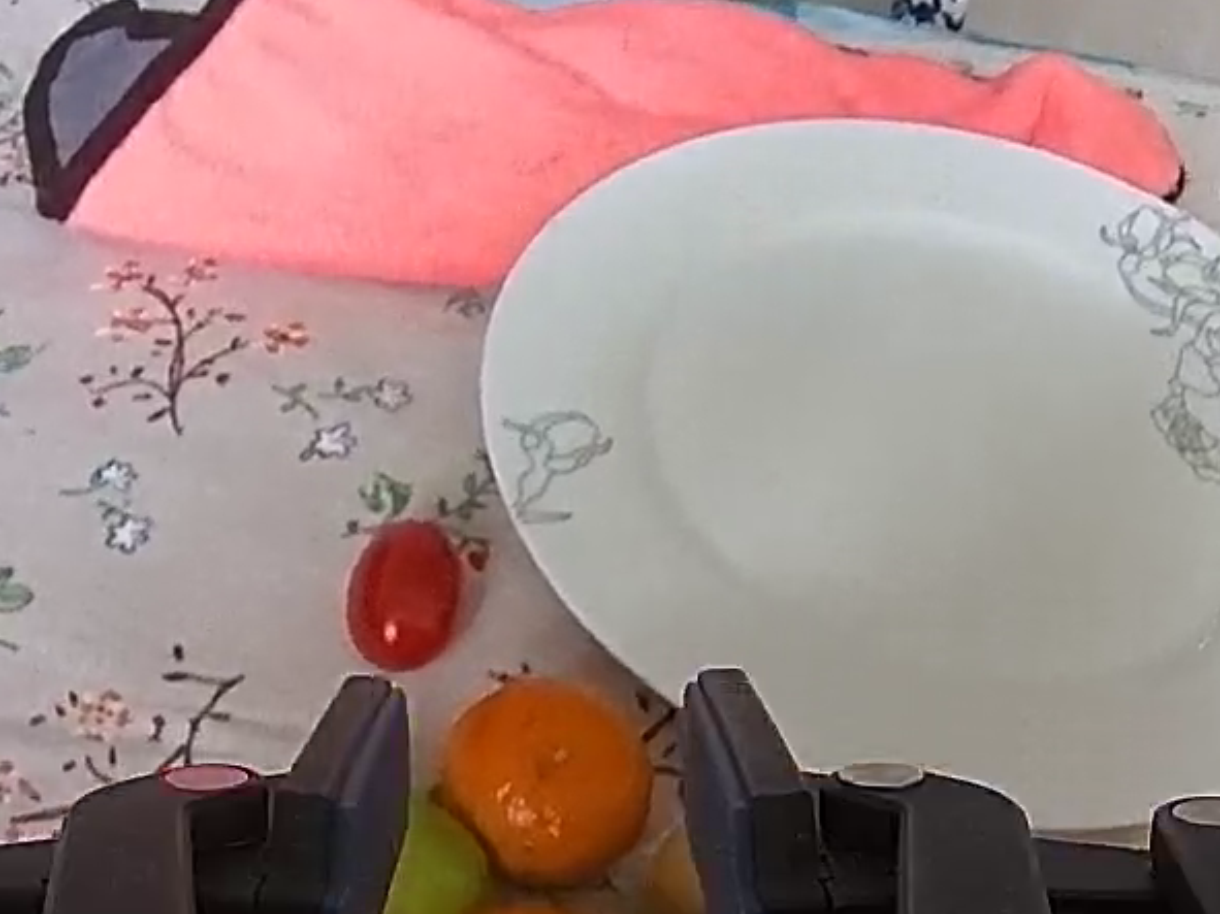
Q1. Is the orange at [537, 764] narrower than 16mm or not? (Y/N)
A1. N

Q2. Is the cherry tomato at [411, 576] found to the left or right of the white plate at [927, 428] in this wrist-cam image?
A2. Left

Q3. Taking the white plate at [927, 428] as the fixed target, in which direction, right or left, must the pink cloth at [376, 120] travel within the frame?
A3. Right

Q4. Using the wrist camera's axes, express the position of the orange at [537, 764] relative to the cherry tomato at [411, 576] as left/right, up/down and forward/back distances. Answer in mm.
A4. Right by 23mm, down by 24mm, back by 39mm

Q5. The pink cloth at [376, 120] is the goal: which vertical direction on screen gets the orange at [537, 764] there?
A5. Up

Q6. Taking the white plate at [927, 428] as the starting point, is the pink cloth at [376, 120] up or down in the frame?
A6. Up

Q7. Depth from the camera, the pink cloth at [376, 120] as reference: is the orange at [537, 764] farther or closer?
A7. Closer

